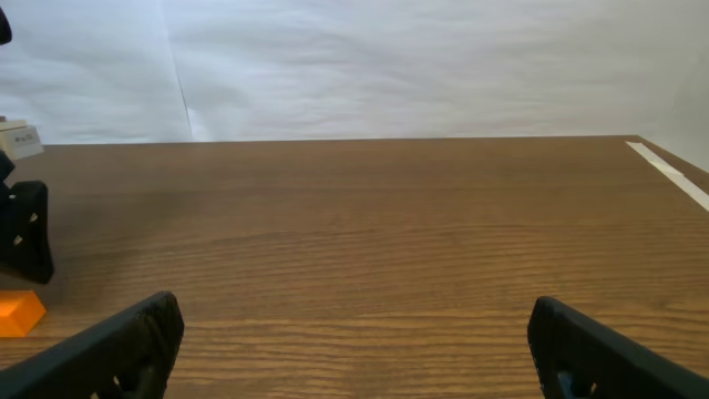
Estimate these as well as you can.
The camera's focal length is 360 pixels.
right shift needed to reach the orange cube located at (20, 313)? No.
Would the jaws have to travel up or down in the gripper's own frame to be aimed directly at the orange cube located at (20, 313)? Down.
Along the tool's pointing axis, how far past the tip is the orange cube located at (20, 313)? 0.136 m.
